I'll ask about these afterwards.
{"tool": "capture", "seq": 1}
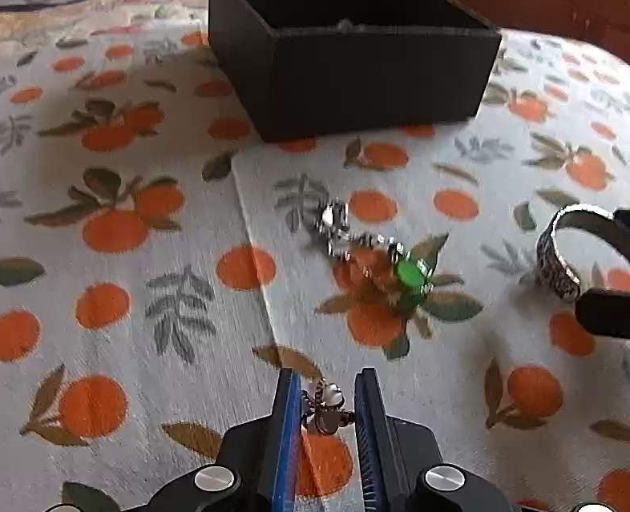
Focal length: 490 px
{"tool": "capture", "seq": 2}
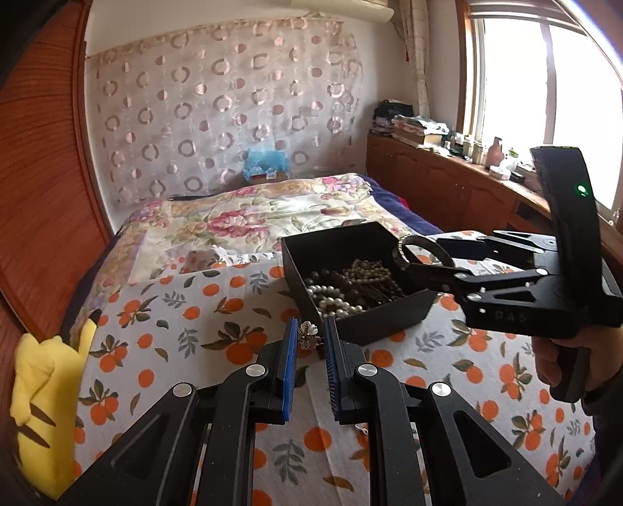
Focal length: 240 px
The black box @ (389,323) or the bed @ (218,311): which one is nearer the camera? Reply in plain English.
Of the black box @ (389,323) and the bed @ (218,311), the camera is closer to the black box.
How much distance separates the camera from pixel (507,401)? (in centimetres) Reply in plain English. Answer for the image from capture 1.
The distance from the camera to pixel (507,401) comes out to 14.7 centimetres.
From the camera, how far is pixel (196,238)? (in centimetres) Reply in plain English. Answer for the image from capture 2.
Measured from the camera, pixel (196,238) is 91.9 centimetres away.
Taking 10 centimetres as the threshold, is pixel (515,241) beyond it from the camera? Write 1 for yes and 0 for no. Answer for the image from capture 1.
1
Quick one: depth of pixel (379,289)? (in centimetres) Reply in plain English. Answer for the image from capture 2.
The photo places pixel (379,289) at a depth of 25.6 centimetres.
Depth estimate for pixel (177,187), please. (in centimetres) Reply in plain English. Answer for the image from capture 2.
The camera sees pixel (177,187) at a depth of 171.3 centimetres.
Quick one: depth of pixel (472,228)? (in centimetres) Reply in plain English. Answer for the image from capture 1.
Relative to the camera, pixel (472,228) sits at a depth of 20.2 centimetres.
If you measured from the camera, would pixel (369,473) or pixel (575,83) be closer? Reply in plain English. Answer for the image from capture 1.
Looking at pixel (369,473) and pixel (575,83), what sits nearer the lens is pixel (369,473).
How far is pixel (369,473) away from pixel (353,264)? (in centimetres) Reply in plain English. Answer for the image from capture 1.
The straight-line distance between pixel (369,473) and pixel (353,264) is 10.4 centimetres.
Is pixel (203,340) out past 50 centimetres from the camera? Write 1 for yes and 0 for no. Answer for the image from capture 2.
0
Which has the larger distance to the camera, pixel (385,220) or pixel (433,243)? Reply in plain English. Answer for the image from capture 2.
Of pixel (385,220) and pixel (433,243), the camera is farther from pixel (385,220).
